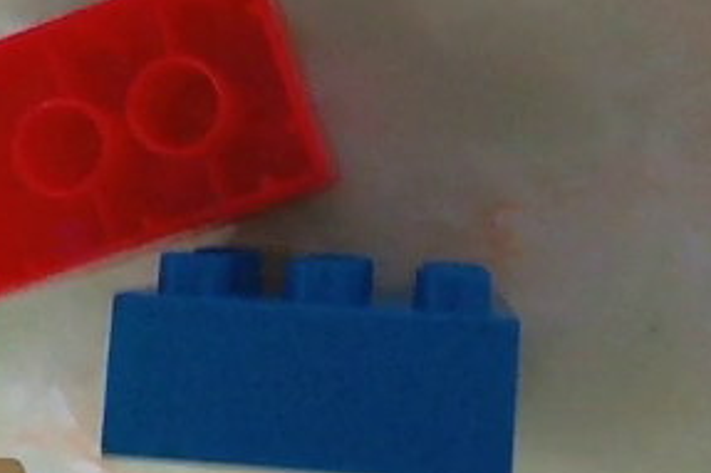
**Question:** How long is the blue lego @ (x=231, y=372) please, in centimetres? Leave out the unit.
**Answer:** 4.7

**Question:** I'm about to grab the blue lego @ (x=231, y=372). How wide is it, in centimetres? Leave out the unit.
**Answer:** 2.5

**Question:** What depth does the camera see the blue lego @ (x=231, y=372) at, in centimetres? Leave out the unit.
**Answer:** 11.2

